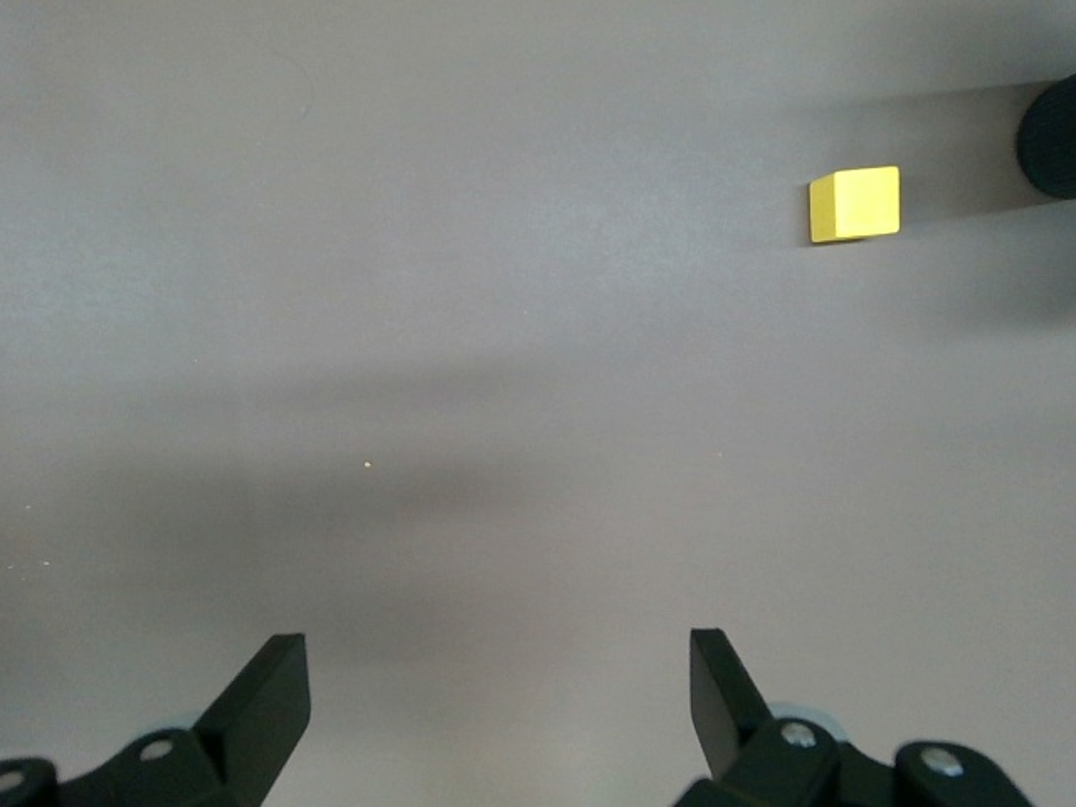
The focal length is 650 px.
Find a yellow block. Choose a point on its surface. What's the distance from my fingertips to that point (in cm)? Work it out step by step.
Where the fingertips would meet: at (499, 642), depth ≈ 16.4 cm
Yellow block: at (853, 202), depth ≈ 49.3 cm
Forward = object depth - fingertip depth = 49.3 - 16.4 = 32.9 cm
Right of the fingertips ≈ 24.8 cm
Down from the fingertips ≈ -21.5 cm
Straight-line distance = √(forward² + right² + down²) = √(32.9² + 24.8² + (-21.5)²) = 46.5 cm
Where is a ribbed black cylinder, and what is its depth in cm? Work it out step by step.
Position in the image: (1048, 126)
Edges: (1046, 89), (1046, 192)
Size in pixels = 192 - 89 = 103 px
True size ≈ 7.9 cm
Distance = focal length · true size / size in pixels = 650 · 7.9 / 103 = 49.9 cm
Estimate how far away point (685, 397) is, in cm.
56.9
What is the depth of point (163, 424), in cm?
57.4
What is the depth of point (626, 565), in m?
0.594
